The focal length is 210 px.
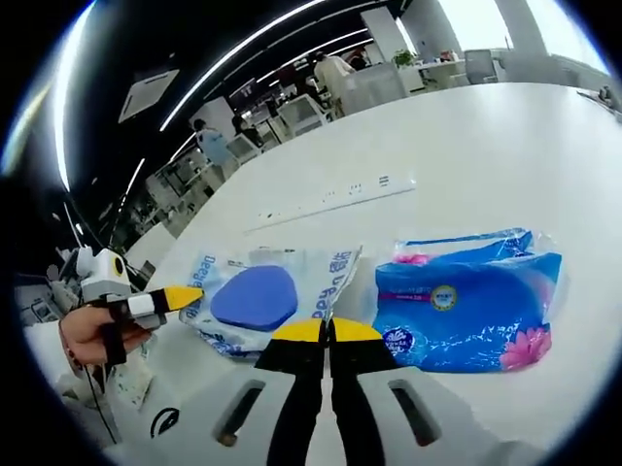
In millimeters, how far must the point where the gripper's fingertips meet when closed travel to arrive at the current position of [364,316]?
31

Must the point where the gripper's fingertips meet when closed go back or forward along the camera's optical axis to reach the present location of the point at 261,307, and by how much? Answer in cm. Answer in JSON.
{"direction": "forward", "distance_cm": 3.9}

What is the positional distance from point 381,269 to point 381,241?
0.084m

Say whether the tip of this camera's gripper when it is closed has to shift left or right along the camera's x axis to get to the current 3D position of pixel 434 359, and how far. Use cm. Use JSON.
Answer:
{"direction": "right", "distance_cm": 5.8}

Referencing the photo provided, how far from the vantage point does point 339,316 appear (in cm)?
15.5

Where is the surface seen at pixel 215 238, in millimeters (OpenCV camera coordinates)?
(-235, 27, 407)

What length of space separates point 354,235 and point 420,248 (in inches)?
2.95

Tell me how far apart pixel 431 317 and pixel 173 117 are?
5671 mm

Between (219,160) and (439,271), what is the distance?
11.830ft

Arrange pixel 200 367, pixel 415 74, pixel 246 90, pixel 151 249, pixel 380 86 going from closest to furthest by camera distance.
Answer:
pixel 200 367
pixel 380 86
pixel 151 249
pixel 246 90
pixel 415 74

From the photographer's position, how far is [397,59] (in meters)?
2.205

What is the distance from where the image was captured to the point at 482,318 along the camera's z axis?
0.294ft

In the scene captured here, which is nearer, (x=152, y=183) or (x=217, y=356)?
(x=217, y=356)

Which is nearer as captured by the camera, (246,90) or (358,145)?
(358,145)

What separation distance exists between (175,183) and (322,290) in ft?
17.991

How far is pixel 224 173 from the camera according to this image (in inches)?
125.48

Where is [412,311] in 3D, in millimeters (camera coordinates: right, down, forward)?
(60, 57, 119)

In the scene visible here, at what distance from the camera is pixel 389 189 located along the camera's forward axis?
24.9 cm

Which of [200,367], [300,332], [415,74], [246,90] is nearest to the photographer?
[300,332]

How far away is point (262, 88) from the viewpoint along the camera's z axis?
8.816ft

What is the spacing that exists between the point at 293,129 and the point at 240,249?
92.62 inches

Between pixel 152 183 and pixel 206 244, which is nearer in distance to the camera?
pixel 206 244

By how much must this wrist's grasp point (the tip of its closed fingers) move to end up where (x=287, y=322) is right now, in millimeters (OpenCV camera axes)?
(-39, 20, 19)

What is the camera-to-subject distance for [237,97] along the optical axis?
8.986 ft

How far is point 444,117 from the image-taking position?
13.57 inches

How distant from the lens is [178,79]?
7.393 feet

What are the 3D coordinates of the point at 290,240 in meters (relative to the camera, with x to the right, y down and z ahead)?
(-0.043, 0.019, 0.268)
